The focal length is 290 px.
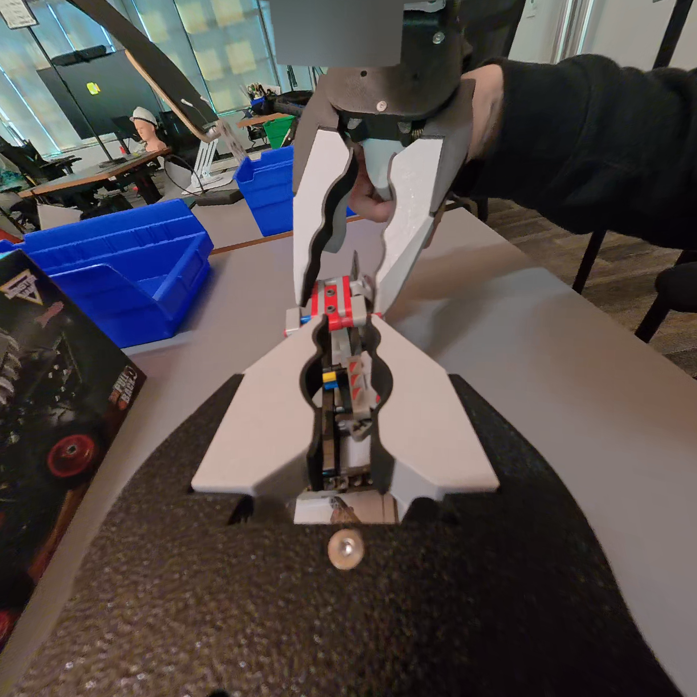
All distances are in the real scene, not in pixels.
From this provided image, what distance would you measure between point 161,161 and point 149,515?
463.9 cm

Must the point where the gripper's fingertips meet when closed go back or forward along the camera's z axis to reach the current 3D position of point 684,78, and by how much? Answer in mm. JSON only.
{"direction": "forward", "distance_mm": 49}

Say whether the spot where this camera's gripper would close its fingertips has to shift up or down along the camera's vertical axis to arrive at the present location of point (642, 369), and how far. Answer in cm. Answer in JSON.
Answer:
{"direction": "down", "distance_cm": 2.9}

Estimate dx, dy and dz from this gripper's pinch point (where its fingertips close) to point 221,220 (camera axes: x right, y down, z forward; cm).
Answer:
(-28.8, -27.7, 51.2)

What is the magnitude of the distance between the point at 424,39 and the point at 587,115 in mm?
131

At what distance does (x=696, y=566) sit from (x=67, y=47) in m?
7.779

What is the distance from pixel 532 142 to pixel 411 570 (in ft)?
0.891

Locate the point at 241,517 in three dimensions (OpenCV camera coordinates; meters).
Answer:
(-0.022, 0.035, 0.060)

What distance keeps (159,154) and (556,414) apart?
4208 millimetres

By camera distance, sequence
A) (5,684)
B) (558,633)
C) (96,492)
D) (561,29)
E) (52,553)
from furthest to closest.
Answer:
(561,29) → (96,492) → (52,553) → (5,684) → (558,633)

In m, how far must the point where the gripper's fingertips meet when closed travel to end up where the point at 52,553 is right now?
0.241

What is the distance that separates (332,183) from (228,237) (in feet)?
1.585

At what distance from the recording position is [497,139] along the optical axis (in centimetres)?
20.8

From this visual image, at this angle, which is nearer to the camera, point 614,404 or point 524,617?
point 524,617

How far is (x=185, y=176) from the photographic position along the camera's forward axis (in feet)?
10.054

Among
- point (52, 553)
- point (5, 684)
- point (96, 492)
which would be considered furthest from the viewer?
point (96, 492)

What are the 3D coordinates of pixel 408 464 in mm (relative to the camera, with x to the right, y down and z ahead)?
(14, 27, 68)

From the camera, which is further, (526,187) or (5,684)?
(526,187)

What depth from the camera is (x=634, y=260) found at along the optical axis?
4.852ft

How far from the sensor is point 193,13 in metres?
4.825

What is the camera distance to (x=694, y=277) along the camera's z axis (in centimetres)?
31.1

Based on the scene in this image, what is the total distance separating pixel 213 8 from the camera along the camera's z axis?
4.805m

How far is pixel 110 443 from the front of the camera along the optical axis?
24.3 centimetres

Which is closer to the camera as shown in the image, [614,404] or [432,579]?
[432,579]

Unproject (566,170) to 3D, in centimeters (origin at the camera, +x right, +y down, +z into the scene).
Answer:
(16.2, -13.2, 21.7)

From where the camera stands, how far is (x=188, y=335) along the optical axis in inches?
13.61

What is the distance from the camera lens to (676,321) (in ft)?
3.839
